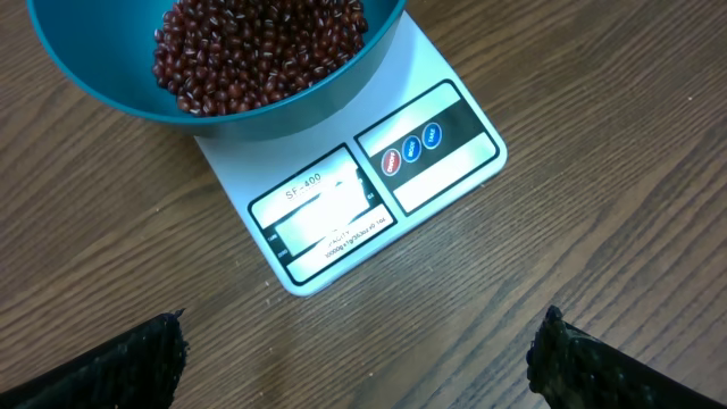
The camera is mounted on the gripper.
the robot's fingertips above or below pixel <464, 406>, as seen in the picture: above
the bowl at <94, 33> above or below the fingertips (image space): above
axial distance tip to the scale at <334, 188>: 12.4cm
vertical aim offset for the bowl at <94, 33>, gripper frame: 6.9cm up
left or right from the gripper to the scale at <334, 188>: left
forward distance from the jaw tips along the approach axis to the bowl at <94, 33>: 12.2cm
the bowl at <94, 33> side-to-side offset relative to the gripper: 12.9cm left
